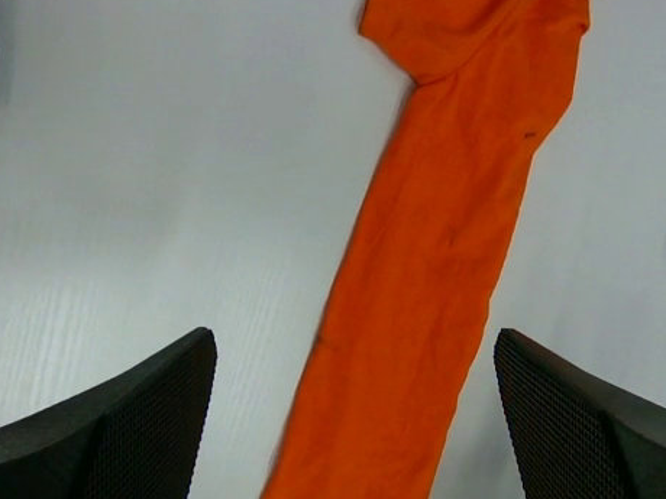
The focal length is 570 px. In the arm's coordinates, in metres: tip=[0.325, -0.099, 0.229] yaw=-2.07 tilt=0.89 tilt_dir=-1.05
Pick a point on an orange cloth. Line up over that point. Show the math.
Orange cloth: pixel (475, 6)
Spot straight below the gripper: (153, 255)
Offset right in the image ≈ 0.225 m
Offset up in the image ≈ 0.166 m
Image right, in the arm's axes = (cos(yaw), sin(yaw)) = (cos(-2.07), sin(-2.07)) = (-0.479, -0.878)
Image up, in the arm's axes = (-sin(yaw), cos(yaw)) = (0.878, -0.479)
Move = offset right × image right + offset up × image up = 0.225 × (-0.479, -0.878) + 0.166 × (0.878, -0.479) = (0.038, -0.277) m
New position = tip + move = (0.325, -0.099) + (0.038, -0.277) = (0.363, -0.376) m
Distance to move = √(0.038² + (-0.277)²) = 0.280 m
Lined up to begin with (within 0.02 m)? 0.280 ≥ 0.02, so no
